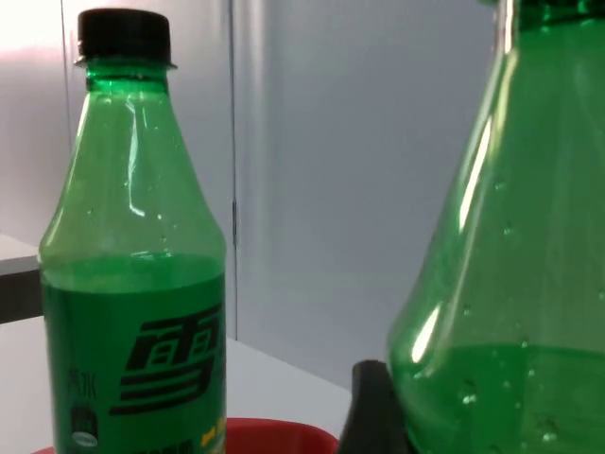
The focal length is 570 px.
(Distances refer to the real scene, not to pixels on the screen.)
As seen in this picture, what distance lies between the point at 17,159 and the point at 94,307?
0.937 meters

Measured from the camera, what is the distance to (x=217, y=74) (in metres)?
0.551

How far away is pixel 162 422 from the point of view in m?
0.185

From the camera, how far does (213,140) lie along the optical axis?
56.9 centimetres

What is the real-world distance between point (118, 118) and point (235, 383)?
13.76 inches

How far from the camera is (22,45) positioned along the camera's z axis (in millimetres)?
923

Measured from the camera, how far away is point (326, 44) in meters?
0.446

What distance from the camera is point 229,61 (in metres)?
0.536

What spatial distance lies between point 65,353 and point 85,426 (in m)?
0.024

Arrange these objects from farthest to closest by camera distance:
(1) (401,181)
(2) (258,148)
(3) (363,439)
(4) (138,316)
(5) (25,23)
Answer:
(5) (25,23)
(2) (258,148)
(1) (401,181)
(4) (138,316)
(3) (363,439)

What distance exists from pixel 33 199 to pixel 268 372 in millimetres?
631

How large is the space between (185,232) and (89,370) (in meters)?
0.052

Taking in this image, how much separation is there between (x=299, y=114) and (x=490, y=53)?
6.81 inches

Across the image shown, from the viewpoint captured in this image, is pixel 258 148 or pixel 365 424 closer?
pixel 365 424

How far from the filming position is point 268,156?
0.510 metres

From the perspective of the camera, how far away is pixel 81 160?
0.612ft

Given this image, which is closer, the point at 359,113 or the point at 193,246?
the point at 193,246

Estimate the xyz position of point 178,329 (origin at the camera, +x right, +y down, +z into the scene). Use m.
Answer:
(-0.039, 0.027, 0.184)

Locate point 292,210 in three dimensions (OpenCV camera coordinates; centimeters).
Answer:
(-0.8, -2.9, 49.5)

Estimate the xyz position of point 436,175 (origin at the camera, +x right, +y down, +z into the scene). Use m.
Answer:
(0.090, -0.045, 0.384)

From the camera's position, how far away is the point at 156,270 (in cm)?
18.1

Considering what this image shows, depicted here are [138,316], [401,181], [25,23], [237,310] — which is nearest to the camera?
[138,316]

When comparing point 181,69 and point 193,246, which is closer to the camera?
point 193,246
